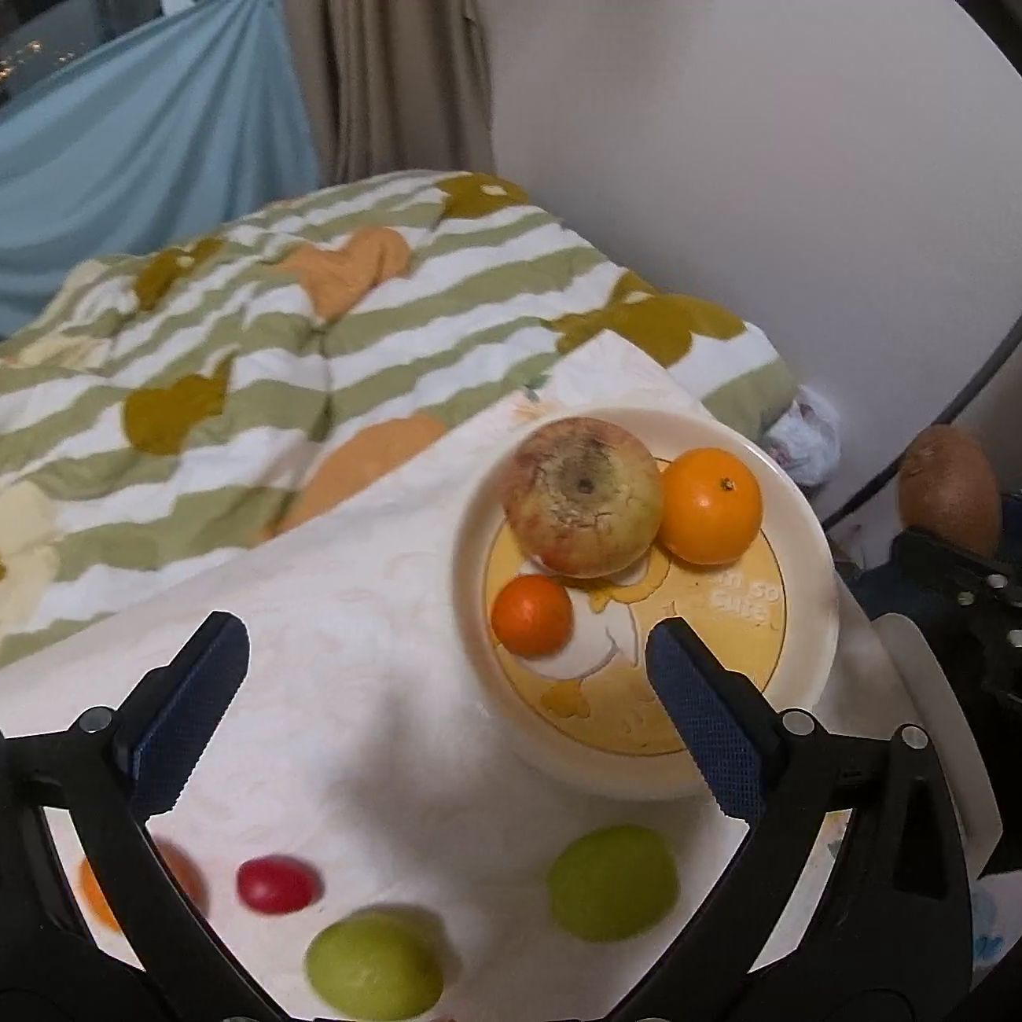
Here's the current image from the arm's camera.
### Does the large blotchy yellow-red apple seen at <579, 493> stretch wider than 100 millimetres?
No

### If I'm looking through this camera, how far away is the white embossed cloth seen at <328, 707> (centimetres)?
20.4 centimetres

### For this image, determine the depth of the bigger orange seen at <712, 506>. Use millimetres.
195 millimetres

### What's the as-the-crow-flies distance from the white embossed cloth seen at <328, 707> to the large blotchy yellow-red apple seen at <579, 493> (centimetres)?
14.9 centimetres

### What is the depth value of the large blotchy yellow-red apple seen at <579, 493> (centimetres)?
18.9 centimetres

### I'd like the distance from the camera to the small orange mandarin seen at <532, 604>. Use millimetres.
193 millimetres

